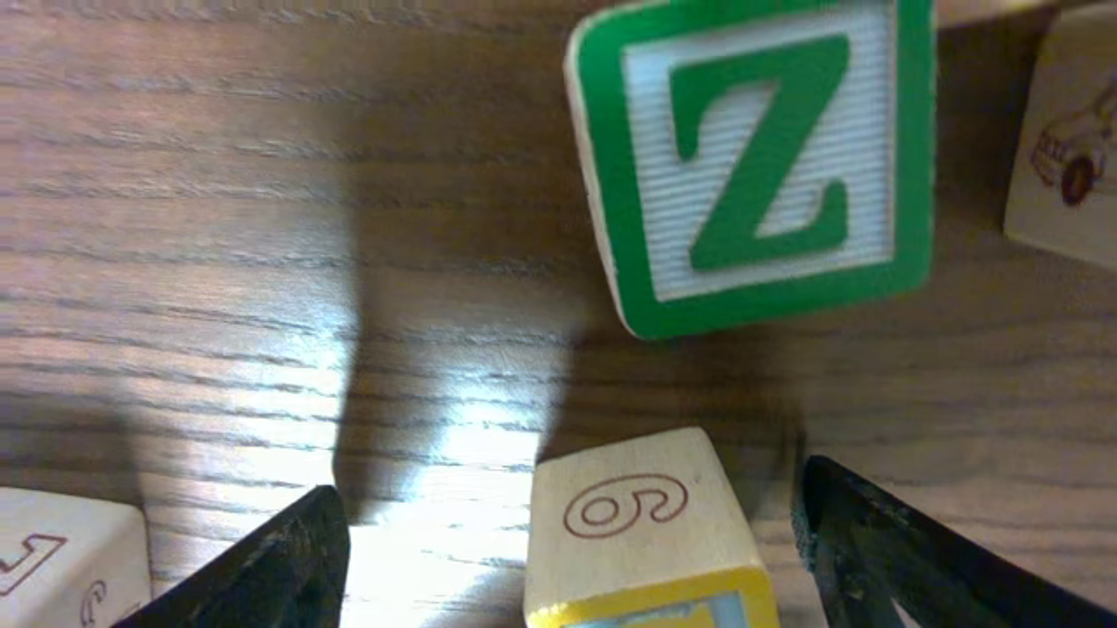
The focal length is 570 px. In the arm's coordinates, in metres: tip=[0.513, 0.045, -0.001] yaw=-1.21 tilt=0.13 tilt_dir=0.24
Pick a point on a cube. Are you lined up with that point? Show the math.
Cube: pixel (641, 546)
Spot straight below the gripper: (551, 502)
Gap right in the image ≈ 0.011 m
Gap up in the image ≈ 0.012 m (measured parallel to the ground, though from here the point appears below the landing spot)
Image right, in the arm's axes = (cos(yaw), sin(yaw)) = (cos(-1.21), sin(-1.21)) = (0.353, -0.936)
Image up, in the arm's axes = (-sin(yaw), cos(yaw)) = (0.936, 0.353)
Move = gap right × image right + gap up × image up = 0.011 × (0.353, -0.936) + 0.012 × (0.936, 0.353) = (0.015, -0.006) m
Goal = tip + move = (0.513, 0.045) + (0.015, -0.006) = (0.528, 0.039) m
Length of the move = √(0.015² + (-0.006)²) = 0.016 m
Lined up (within 0.02 m)? 0.016 < 0.02, so yes
